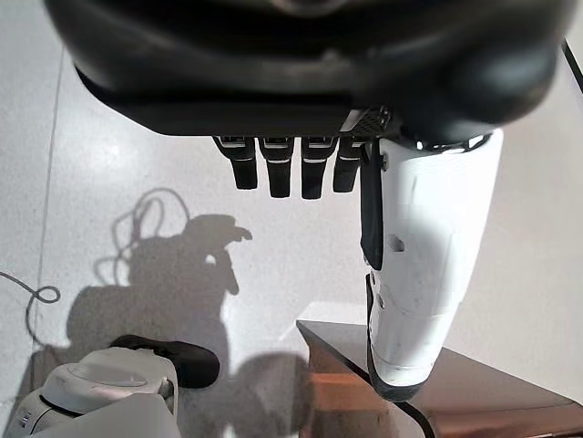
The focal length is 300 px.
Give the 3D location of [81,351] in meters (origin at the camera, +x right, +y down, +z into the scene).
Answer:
(-0.346, 0.217, 0.469)

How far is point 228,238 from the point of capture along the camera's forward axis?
1.916 feet

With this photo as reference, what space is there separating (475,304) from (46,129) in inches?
39.21

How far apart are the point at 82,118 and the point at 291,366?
0.604 m

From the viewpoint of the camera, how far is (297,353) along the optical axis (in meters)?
0.575

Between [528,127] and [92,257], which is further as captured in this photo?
[528,127]

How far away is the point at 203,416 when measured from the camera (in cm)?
49.9

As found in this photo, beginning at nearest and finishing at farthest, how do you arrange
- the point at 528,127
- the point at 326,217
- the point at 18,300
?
the point at 18,300, the point at 326,217, the point at 528,127

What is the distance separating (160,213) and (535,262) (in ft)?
3.272

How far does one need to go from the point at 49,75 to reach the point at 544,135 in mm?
1356

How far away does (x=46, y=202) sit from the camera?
0.497m

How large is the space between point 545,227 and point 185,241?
40.26 inches

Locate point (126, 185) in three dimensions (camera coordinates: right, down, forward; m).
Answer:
(-0.317, -0.054, 0.543)

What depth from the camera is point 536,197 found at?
35.99 inches

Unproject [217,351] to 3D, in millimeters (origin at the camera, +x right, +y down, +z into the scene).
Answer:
(-146, 244, 529)

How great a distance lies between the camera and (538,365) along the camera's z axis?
77.1 cm

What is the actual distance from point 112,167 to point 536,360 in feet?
3.600

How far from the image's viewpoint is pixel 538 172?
941mm

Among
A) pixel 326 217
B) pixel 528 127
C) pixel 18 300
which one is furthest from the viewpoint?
pixel 528 127

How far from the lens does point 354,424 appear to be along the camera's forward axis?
0.576 m

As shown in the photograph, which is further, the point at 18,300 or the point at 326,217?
the point at 326,217

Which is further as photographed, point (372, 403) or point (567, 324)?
point (567, 324)

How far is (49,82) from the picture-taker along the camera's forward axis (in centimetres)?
53.6
